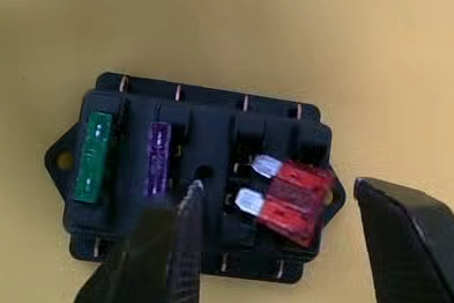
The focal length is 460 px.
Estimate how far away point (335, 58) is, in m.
0.142
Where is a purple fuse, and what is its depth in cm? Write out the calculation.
Position in the image: (159, 137)
Edges: (156, 194), (160, 122)
Apparent size = sqrt((160 - 156)^2 + (194 - 122)^2) = 72 px
Actual size ≈ 1.8 cm
Distance from the camera = focal length * actual size / apparent size = 460 * 1.8 / 72 = 11.5 cm
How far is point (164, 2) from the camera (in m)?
0.136
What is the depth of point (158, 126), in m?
0.114
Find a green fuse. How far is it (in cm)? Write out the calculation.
Position in the image: (92, 162)
Edges: (86, 201), (101, 112)
Apparent size = sqrt((101 - 86)^2 + (201 - 112)^2) = 90 px
Actual size ≈ 2.2 cm
Distance from the camera = focal length * actual size / apparent size = 460 * 2.2 / 90 = 11.2 cm
